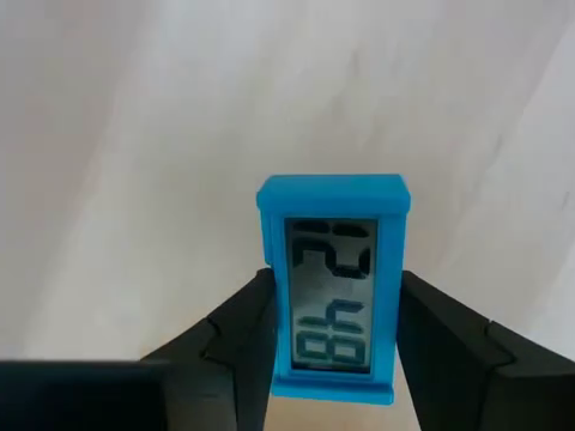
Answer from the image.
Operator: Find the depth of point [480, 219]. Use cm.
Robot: 16.1 centimeters or so.
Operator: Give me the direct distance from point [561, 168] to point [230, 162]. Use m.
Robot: About 0.137 meters.
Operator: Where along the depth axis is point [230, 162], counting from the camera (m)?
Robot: Depth: 0.152 meters.
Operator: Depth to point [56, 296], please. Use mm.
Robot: Looks like 160 millimeters.
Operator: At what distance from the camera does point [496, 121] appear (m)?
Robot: Roughly 0.153 meters.
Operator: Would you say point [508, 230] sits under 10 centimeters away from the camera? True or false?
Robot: False.
